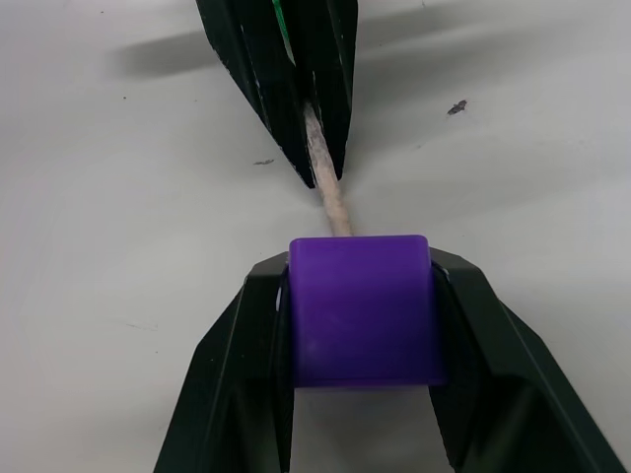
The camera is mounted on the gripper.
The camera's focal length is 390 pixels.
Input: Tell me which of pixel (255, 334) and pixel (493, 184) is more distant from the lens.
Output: Pixel (493, 184)
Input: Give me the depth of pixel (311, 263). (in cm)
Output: 7.5 centimetres
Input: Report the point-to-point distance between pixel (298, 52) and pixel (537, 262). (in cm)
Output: 7.9 centimetres
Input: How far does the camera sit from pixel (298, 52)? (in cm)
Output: 8.5 centimetres
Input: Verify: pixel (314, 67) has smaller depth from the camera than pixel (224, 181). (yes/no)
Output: Yes
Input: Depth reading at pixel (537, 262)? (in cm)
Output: 9.9 centimetres
